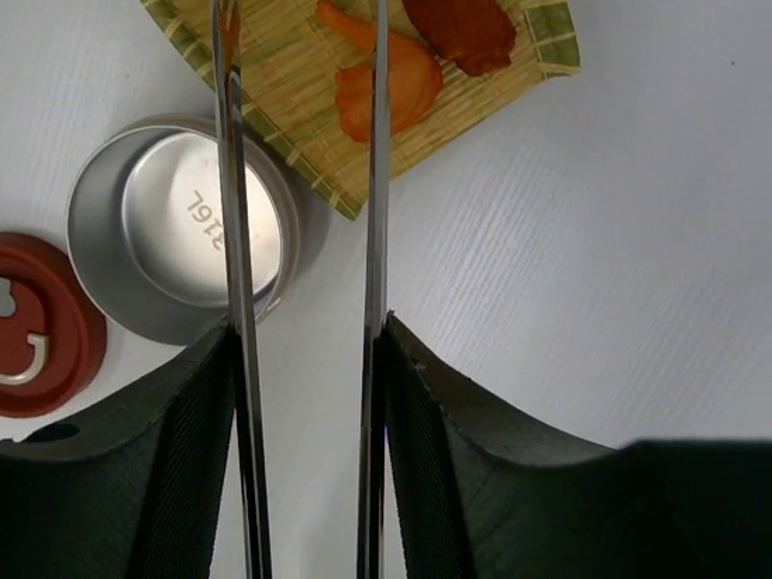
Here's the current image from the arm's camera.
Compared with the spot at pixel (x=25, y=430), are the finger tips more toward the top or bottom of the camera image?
Top
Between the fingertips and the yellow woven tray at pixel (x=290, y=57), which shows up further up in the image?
The yellow woven tray at pixel (x=290, y=57)
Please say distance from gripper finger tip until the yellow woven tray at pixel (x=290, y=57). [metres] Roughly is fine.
Approximately 0.17 m
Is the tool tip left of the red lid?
No
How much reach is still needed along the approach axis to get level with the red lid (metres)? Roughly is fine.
Approximately 0.10 m
